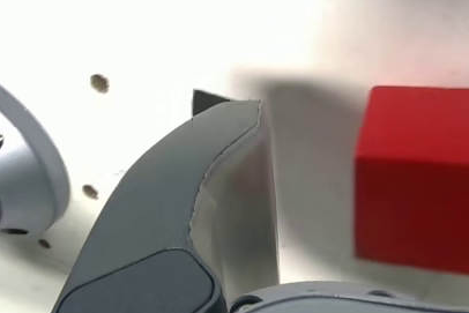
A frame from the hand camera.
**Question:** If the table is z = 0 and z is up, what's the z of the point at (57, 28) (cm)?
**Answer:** Approx. 0.0 centimeters.

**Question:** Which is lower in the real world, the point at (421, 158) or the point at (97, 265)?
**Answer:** The point at (421, 158).

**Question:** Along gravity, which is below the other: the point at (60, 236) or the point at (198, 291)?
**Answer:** The point at (60, 236).

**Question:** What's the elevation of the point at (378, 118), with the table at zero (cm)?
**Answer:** Approx. 2.5 centimeters.

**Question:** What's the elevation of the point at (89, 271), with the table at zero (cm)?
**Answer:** Approx. 9.8 centimeters.

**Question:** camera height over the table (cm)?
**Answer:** Approx. 13.5 centimeters.

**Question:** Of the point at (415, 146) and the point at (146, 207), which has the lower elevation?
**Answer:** The point at (415, 146).

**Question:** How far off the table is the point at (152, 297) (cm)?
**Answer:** Approx. 10.1 centimeters.

